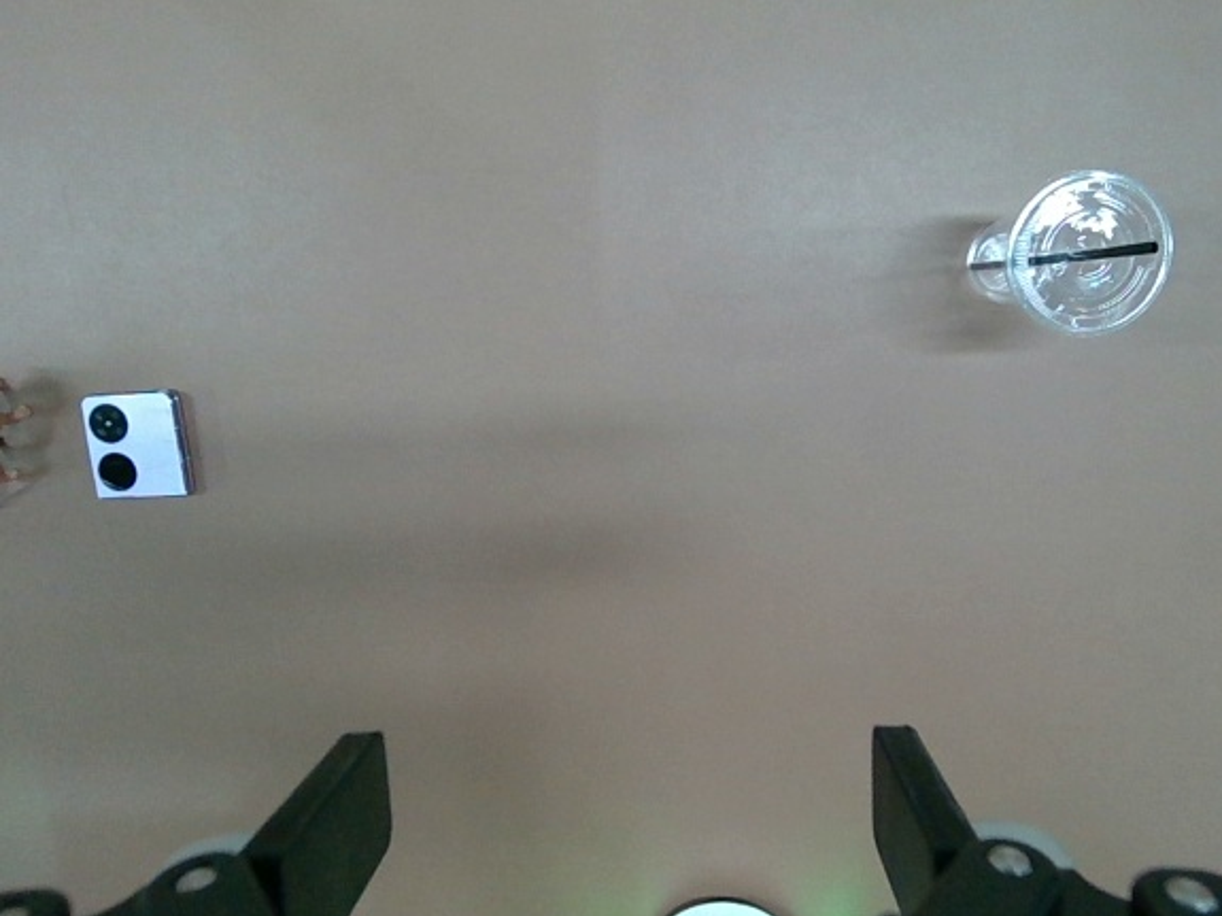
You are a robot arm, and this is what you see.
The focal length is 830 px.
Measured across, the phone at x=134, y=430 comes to 8.2 cm.
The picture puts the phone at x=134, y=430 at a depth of 65.4 cm.
